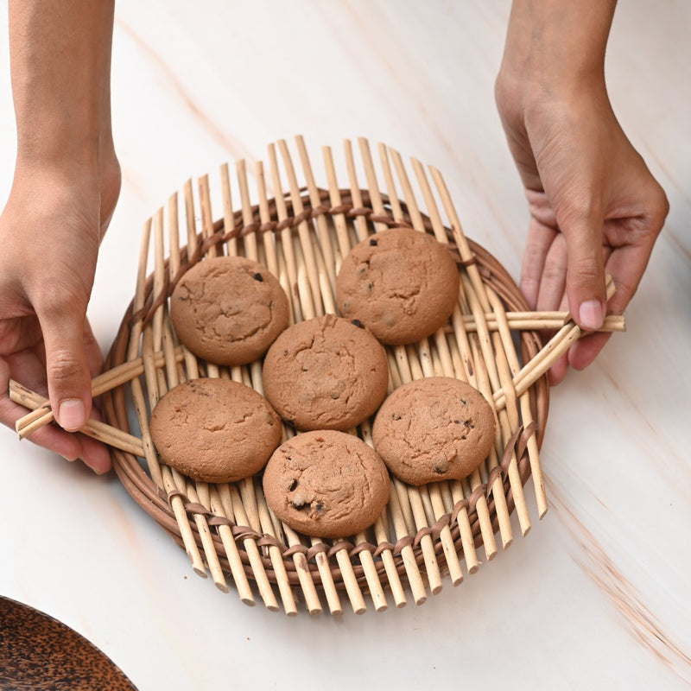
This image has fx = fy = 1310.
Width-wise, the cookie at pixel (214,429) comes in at 5.8 centimetres.
